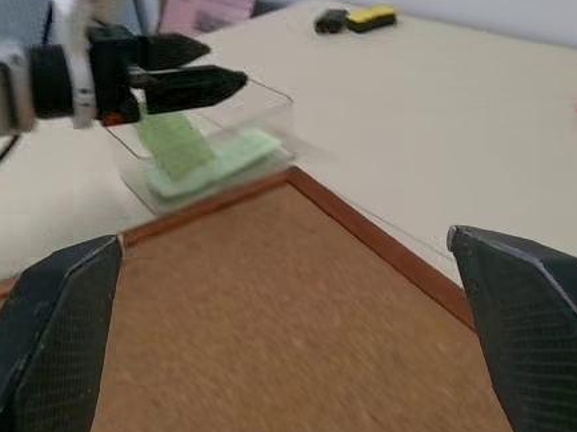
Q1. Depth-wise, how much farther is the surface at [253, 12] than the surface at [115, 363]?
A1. 26.8 in

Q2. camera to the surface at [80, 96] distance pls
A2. 12.2 in

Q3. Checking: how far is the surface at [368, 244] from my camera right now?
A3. 13.8 in

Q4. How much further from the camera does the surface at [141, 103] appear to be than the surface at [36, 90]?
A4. 2.0 in

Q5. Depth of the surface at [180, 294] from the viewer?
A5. 12.8 in

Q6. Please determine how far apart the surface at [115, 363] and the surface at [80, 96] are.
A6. 6.3 in

